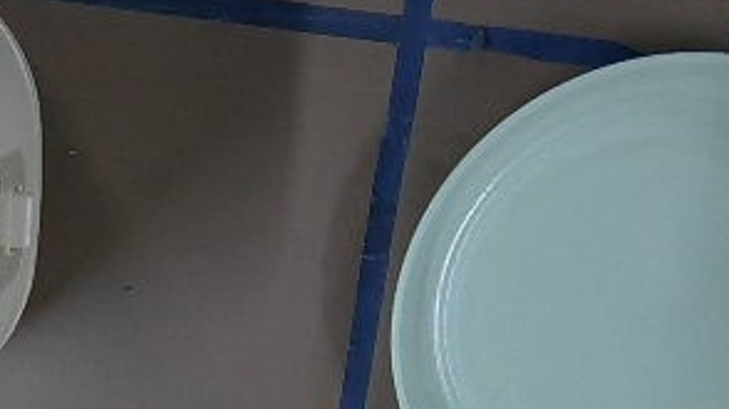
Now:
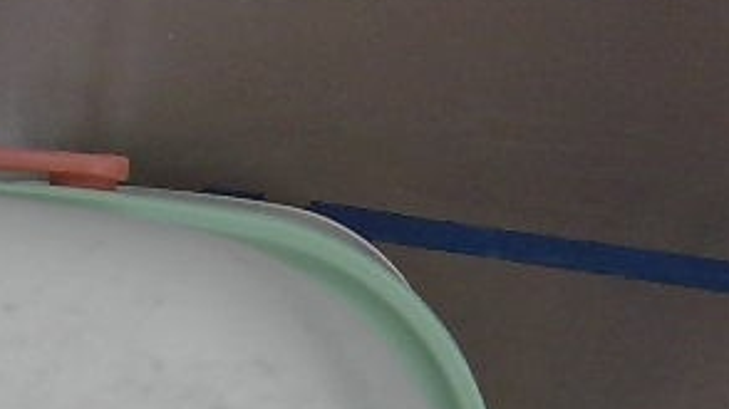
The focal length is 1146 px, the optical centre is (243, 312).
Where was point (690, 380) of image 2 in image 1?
[283, 114]
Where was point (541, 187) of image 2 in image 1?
out of view
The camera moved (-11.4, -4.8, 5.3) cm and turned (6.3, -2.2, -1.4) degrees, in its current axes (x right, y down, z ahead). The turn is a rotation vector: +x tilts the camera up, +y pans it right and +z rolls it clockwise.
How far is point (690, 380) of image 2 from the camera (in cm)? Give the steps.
Same point in image 1: (283, 114)
Lens distortion: small
Corrected for the turn = (283, 114) rotated by (-6.3, 2.2, 1.4) degrees = (330, 243)
Disparity in x = 330 − 690 = -360 px
Pixels from centre = 330 − 243 = 87 px
Depth = (focal length × move right − pixels from centre × move ahead) / disparity = (1146 × (-11.4) − 87 × 5.3) / (-360) = (-13064.4 − 461.1) / (-360) = -13525.5 / (-360) = 37.6 cm
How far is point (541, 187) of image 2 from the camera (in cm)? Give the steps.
Same point in image 1: out of view, so can't triangulate
Estimated depth ≈ 37.3 cm
